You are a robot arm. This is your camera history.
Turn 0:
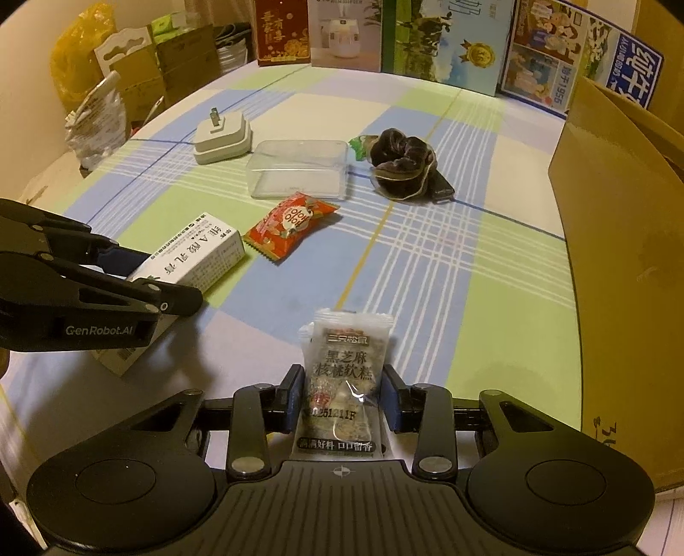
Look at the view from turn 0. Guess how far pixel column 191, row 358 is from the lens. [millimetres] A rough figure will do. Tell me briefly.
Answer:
Depth: 181 millimeters.
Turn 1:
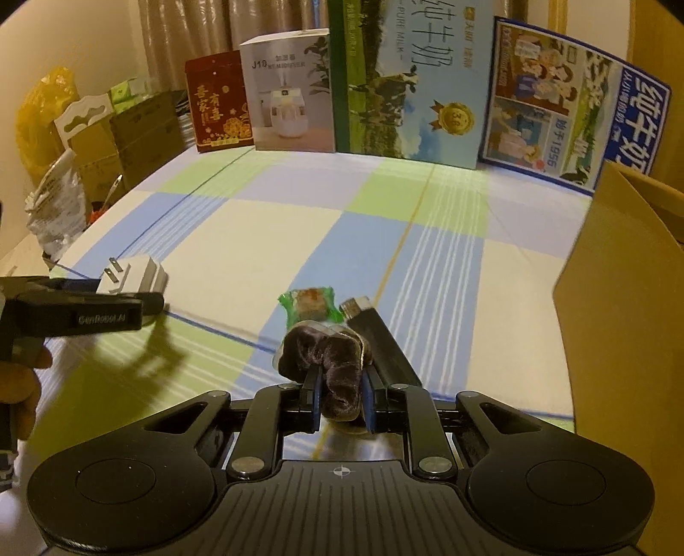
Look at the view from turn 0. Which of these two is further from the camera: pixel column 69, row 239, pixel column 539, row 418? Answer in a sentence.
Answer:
That would be pixel column 69, row 239.
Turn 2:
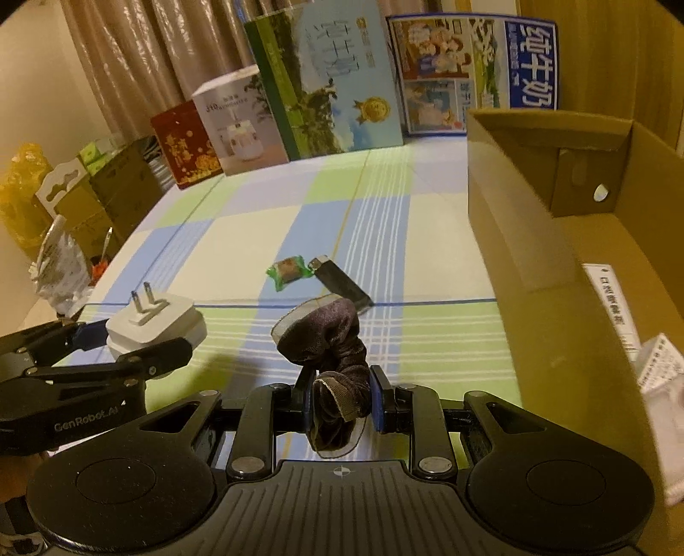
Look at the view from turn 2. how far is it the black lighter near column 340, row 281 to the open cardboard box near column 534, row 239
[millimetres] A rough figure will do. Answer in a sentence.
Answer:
It's about 189 millimeters.
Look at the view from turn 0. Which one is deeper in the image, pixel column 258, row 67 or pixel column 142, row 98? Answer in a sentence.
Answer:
I think pixel column 142, row 98.
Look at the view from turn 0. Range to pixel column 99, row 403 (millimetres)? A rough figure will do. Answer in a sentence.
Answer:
I'd estimate 158 millimeters.
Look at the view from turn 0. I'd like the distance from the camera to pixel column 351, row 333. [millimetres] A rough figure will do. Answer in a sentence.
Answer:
I'd say 146 millimeters.
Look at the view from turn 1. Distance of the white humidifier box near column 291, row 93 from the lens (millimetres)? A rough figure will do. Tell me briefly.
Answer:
Somewhere near 385 millimeters.
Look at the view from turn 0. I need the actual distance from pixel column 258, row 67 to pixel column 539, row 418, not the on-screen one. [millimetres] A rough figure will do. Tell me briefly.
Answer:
Estimated: 700 millimeters.
